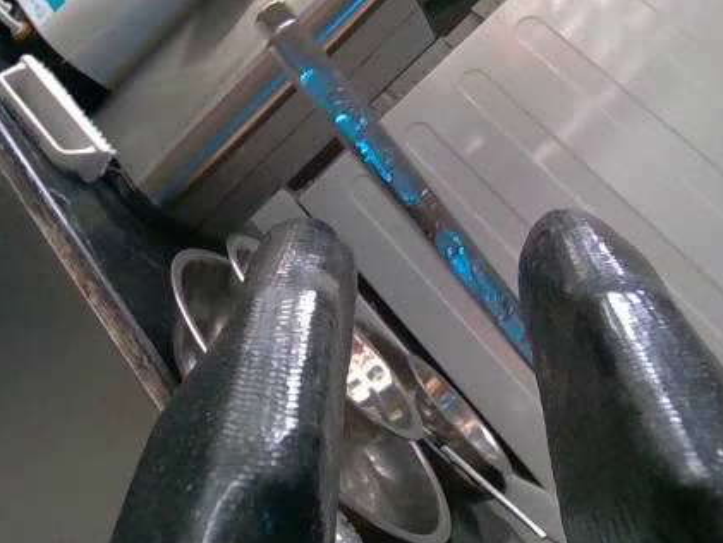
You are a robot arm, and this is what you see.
How much more distant from the viewpoint is pixel (x=531, y=256) than pixel (x=318, y=315)? Answer in mm. Digits only.
=> 21
Camera-wise, pixel (x=222, y=409) or pixel (x=203, y=306), which is closer?
=> pixel (x=222, y=409)
camera to pixel (x=644, y=265) distance pls
Answer in mm. Digits only.
=> 81
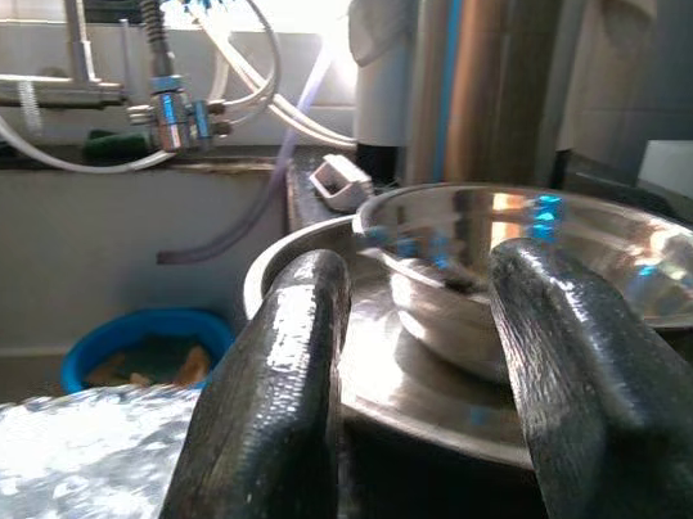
Camera-wise, pixel (x=130, y=159) or pixel (x=529, y=279), which is closer?
=> pixel (x=529, y=279)
camera to pixel (x=154, y=162) distance pls
Answer in mm. Digits only.
=> 490
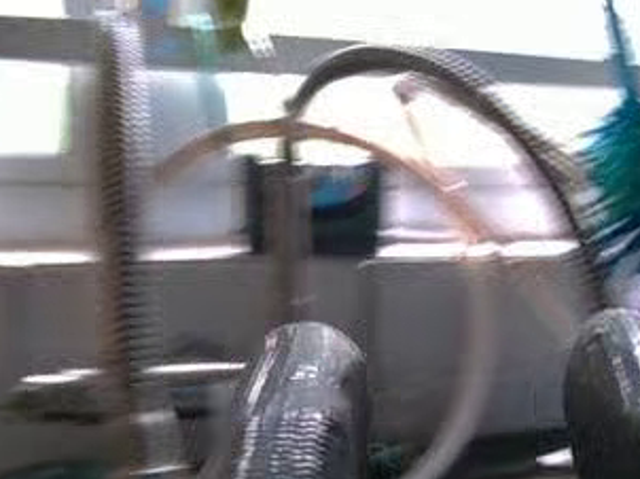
Camera-wise, pixel (x=636, y=348) or pixel (x=28, y=263), which is closer?
=> pixel (x=636, y=348)
camera to pixel (x=503, y=323) distance pls
Answer in mm. Digits only.
=> 524
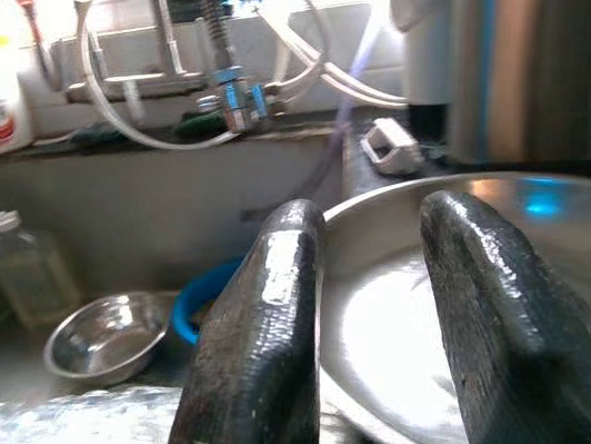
Camera-wise, pixel (x=531, y=200) or pixel (x=317, y=140), which is closer?
=> pixel (x=531, y=200)
camera to pixel (x=138, y=306) distance pls
Answer in mm. Digits only.
=> 583
